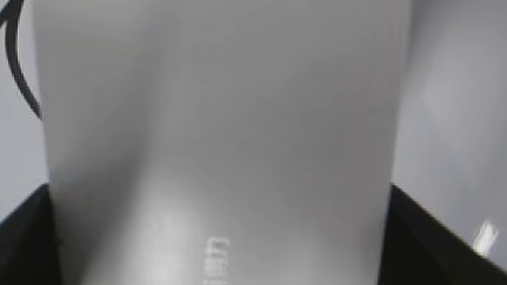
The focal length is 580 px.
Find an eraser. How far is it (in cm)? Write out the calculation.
Position in the image: (219, 144)
Opposite edges: (47, 156), (392, 156)
Size in pixels = 392 - 47 = 345 px
Real size ≈ 6.3 cm
Distance = focal length * real size / size in pixels = 580 * 6.3 / 345 = 10.6 cm
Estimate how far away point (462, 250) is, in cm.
9.0
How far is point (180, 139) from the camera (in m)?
0.103
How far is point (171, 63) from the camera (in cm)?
10.0
